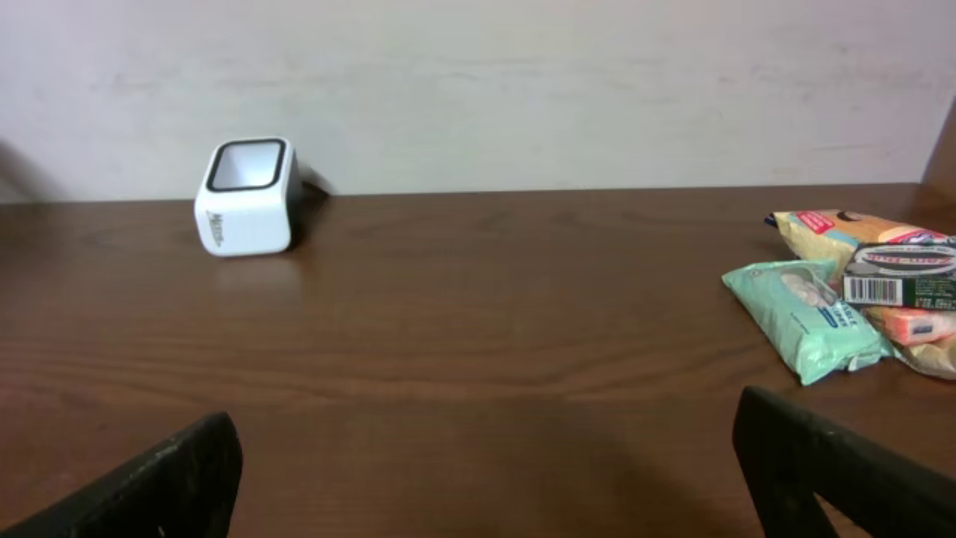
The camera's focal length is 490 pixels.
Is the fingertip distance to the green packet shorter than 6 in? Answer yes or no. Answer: No.
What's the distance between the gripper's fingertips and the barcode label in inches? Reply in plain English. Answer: The distance from the fingertips to the barcode label is 13.9 in.
